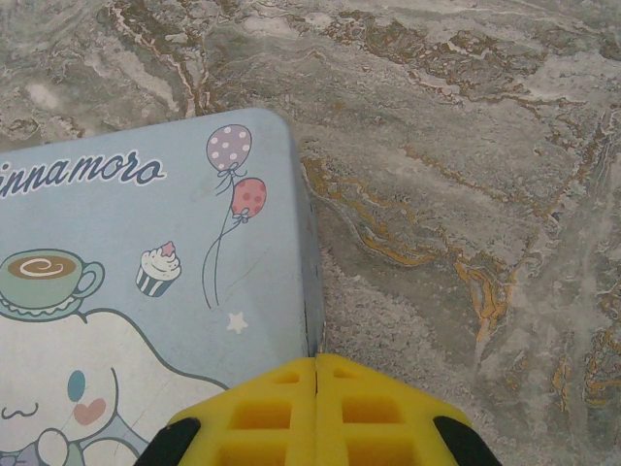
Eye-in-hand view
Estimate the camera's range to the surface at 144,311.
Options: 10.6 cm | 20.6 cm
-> 10.6 cm
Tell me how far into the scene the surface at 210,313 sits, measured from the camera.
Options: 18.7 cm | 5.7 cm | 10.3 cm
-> 10.3 cm
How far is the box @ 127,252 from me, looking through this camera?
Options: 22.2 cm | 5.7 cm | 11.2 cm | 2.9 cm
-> 11.2 cm
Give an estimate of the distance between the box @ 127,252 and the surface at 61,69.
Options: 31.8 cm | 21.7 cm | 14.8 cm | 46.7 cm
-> 21.7 cm
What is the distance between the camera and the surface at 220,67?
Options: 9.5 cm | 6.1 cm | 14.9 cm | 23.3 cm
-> 23.3 cm
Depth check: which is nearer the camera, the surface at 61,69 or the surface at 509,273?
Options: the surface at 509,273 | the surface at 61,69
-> the surface at 509,273
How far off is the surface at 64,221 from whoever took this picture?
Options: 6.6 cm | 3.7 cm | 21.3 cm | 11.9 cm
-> 11.9 cm
